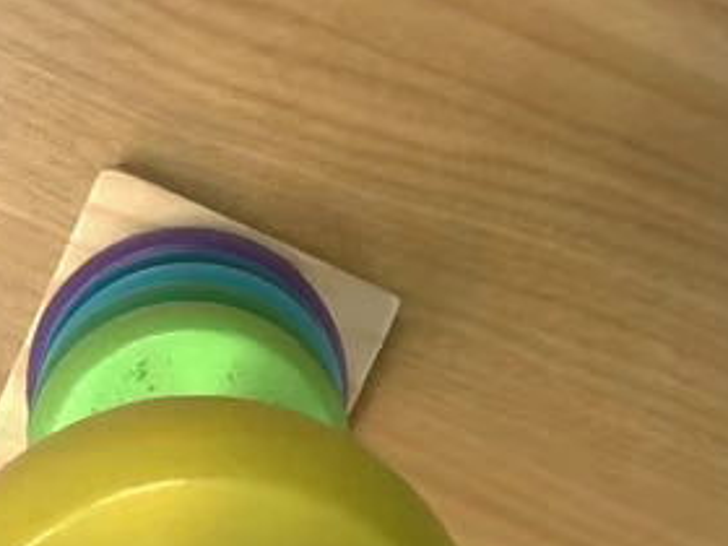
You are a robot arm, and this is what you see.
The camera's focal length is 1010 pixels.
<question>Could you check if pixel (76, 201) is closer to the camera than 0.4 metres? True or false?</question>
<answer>True</answer>
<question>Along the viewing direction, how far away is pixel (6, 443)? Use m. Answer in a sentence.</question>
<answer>Its depth is about 0.25 metres.</answer>
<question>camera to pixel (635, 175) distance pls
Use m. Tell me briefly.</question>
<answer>Close to 0.29 metres.</answer>
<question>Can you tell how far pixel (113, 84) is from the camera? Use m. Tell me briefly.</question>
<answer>Estimated at 0.26 metres.</answer>
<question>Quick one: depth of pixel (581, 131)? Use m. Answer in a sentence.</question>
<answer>The camera is 0.29 metres from pixel (581, 131).</answer>
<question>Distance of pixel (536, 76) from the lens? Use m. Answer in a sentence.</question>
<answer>It's roughly 0.29 metres from the lens.</answer>
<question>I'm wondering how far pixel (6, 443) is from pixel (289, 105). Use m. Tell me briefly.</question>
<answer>Around 0.12 metres.</answer>
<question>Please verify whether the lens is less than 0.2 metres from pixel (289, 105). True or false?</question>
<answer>False</answer>
